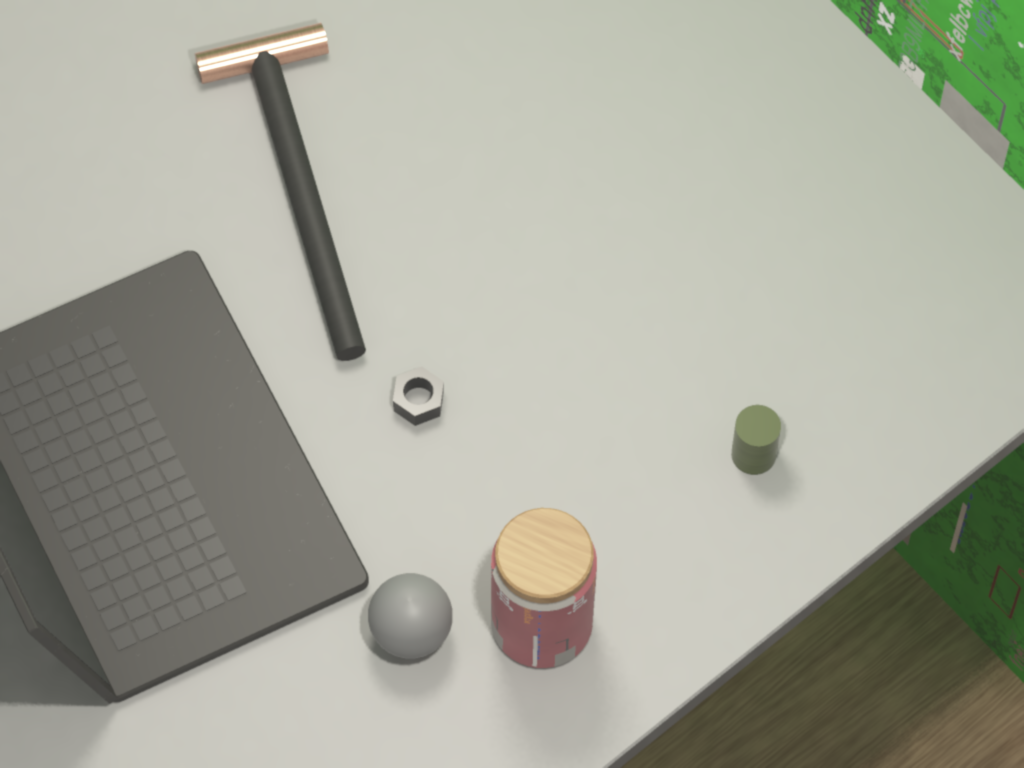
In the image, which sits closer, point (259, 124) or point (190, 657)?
point (190, 657)

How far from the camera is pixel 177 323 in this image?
3.182 meters

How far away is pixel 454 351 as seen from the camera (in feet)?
10.453

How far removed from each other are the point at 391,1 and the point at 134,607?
59.7cm

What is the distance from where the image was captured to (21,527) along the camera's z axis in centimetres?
303.7

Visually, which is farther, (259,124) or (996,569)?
(996,569)

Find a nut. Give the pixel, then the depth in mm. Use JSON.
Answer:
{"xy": [414, 382], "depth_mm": 3161}

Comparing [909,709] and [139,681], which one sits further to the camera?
[909,709]

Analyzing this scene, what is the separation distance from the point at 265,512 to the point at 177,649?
13.5 cm

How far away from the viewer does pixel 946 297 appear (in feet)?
10.534

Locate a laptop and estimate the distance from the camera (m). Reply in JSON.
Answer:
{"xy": [155, 486], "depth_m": 3.118}

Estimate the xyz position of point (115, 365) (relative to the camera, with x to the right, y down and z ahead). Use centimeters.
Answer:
(-32.2, -1.5, 316.5)

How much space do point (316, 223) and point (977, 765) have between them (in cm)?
108.4

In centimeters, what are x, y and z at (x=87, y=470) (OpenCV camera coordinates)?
(-34.0, 6.9, 312.4)

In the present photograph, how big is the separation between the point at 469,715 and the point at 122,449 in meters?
0.358

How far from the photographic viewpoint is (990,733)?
3938mm

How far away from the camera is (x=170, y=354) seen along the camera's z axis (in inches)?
124.79

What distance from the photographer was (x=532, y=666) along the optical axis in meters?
3.060

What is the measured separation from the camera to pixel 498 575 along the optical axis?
2.963 metres
